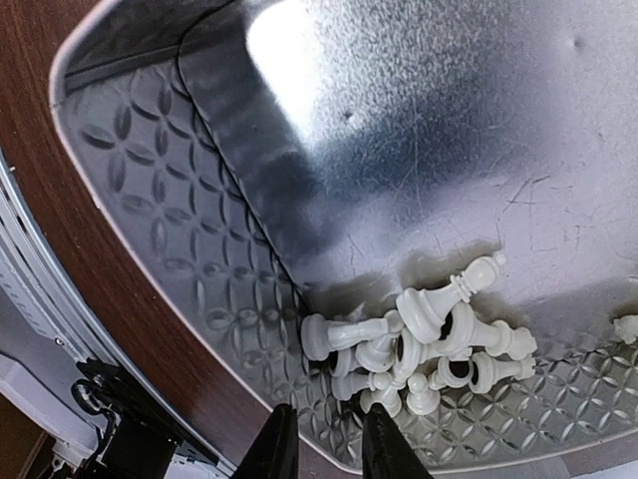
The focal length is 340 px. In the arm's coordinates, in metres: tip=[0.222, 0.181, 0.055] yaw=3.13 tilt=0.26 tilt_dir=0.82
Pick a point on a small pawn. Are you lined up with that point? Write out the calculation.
Small pawn: pixel (490, 369)
Where the gripper would land: (343, 342)
Error right in the image ≈ 0.059 m
Error up in the image ≈ -0.010 m
Image right, in the arm's axes = (cos(yaw), sin(yaw)) = (cos(3.13), sin(3.13)) = (-1.000, 0.012)
Image up, in the arm's axes = (-sin(yaw), cos(yaw)) = (-0.012, -1.000)
Move = error right · image right + error up · image up = 0.059 · (-1.000, 0.012) + (-0.010) · (-0.012, -1.000) = (-0.059, 0.011) m
New position = tip + move = (0.222, 0.181) + (-0.059, 0.011) = (0.163, 0.192) m
Distance to move = √((-0.059)² + 0.011²) = 0.060 m
Lined up (within 0.02 m)? 0.060 ≥ 0.02, so no
